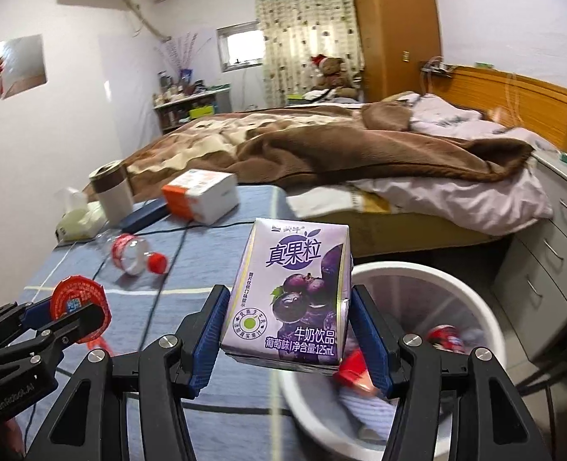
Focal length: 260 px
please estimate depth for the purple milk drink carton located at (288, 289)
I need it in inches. 4.2
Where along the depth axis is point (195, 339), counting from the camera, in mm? 79
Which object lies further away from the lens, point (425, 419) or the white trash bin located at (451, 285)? white trash bin located at (451, 285)
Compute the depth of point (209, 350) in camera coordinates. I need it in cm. 8.4
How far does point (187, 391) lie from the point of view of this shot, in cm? 6.4
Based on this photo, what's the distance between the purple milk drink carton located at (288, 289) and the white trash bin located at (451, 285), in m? 0.259
